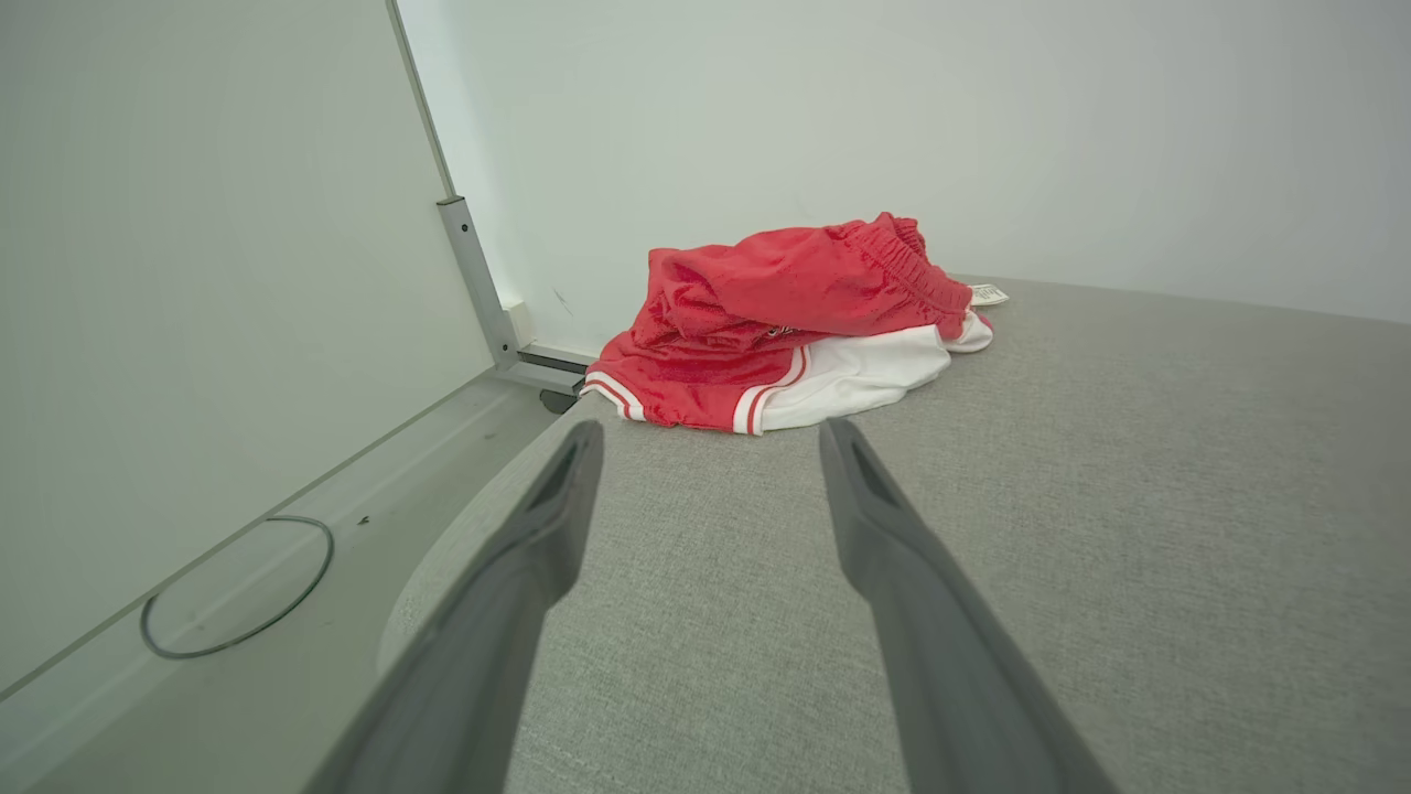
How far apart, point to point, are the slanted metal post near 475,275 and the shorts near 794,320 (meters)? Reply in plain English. The shorts near 794,320 lies at a distance from the slanted metal post near 475,275 of about 0.766 meters.
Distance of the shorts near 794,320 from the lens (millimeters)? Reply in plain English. Seen from the camera, the shorts near 794,320 lies at a depth of 303 millimeters.
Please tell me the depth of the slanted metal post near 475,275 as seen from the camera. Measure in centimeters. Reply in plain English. The camera is separated from the slanted metal post near 475,275 by 90.1 centimeters.
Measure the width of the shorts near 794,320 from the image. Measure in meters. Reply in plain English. The breadth of the shorts near 794,320 is about 0.122 meters.
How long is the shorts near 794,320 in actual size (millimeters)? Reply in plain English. The maximum extent of the shorts near 794,320 is roughly 267 millimeters.
